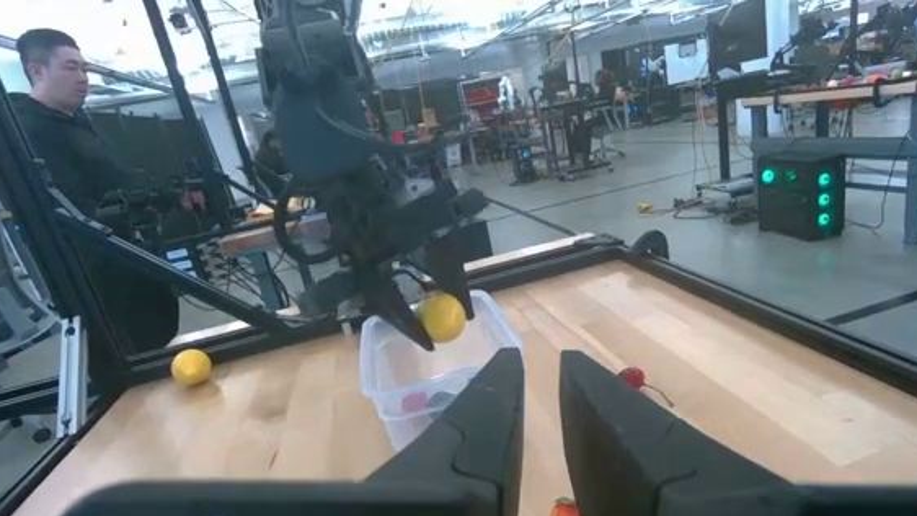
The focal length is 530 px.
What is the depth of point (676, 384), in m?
0.460
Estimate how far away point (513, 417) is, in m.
0.073
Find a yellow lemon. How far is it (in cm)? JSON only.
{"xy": [442, 317], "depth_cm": 44.8}
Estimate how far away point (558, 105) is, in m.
4.919
